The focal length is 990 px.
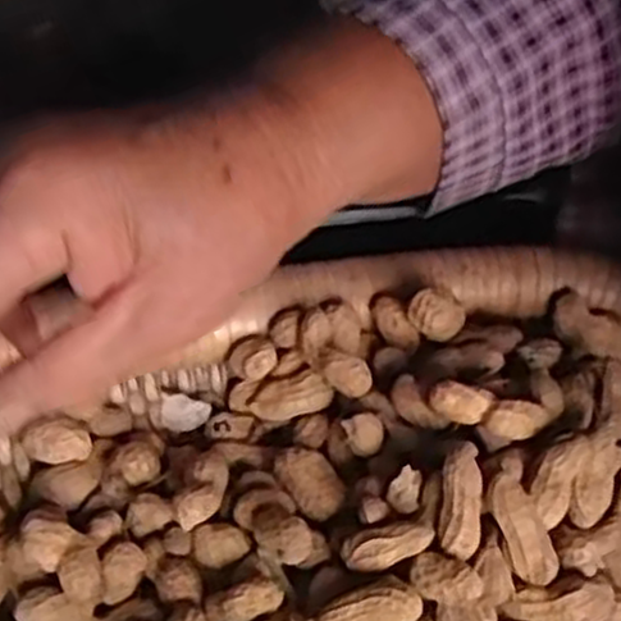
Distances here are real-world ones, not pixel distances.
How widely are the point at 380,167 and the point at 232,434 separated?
0.117 m

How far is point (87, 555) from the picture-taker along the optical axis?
12.33 inches

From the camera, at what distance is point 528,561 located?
303 millimetres

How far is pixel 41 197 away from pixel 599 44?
196 mm

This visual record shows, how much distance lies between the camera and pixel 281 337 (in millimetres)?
367

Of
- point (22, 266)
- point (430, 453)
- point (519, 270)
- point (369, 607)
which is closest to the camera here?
point (22, 266)

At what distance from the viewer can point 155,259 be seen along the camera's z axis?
0.266 m

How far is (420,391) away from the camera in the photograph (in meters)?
0.345

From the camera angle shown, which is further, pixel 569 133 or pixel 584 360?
pixel 584 360

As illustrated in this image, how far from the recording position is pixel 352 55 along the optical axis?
304mm

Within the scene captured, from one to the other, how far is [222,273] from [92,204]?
0.041 metres

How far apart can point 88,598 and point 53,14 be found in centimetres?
77.1

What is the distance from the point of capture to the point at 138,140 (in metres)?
0.268

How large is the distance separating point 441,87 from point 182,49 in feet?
2.430

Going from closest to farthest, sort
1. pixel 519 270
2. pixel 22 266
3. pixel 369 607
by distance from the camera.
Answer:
pixel 22 266 → pixel 369 607 → pixel 519 270

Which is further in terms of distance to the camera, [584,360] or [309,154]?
[584,360]

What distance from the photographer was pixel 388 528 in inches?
12.09

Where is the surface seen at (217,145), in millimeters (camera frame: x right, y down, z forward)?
(-25, -45, 275)

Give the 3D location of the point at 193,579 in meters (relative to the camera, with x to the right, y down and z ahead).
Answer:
(-0.038, 0.088, 0.321)

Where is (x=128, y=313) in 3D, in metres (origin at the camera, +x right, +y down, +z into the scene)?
(-0.049, 0.001, 0.270)

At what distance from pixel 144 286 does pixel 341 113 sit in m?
0.079

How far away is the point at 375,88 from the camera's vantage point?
0.301 m

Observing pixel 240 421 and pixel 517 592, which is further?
pixel 240 421
